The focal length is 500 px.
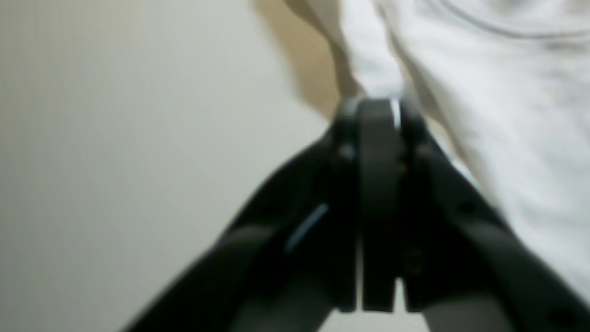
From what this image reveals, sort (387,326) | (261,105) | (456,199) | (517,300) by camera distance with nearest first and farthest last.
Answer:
(517,300)
(456,199)
(387,326)
(261,105)

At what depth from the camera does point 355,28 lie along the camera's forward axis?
0.252m

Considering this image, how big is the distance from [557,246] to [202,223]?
0.492 feet

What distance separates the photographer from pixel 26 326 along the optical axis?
224 millimetres

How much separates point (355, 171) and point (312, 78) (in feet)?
0.541

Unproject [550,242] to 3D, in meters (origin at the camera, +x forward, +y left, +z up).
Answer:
(0.184, -0.101, -0.031)

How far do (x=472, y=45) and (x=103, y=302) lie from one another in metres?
0.204

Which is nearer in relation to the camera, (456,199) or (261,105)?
(456,199)

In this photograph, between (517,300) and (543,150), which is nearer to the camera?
(517,300)

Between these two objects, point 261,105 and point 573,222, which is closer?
point 573,222

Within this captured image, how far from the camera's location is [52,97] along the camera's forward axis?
291 millimetres

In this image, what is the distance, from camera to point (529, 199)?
195 millimetres

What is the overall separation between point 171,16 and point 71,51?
0.195ft

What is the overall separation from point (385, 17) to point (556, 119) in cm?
10.4

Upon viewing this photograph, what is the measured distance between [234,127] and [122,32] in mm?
107

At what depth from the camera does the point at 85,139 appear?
0.889ft

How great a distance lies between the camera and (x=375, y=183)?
96mm

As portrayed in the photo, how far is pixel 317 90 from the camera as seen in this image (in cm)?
25.3

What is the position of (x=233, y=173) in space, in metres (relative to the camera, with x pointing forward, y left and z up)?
(0.239, 0.027, -0.004)

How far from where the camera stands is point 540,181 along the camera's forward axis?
0.198 meters

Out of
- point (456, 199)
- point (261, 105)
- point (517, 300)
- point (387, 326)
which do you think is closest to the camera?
point (517, 300)

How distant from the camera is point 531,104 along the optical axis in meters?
0.217

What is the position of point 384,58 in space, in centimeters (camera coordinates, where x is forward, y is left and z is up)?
(24.4, -4.5, 5.4)
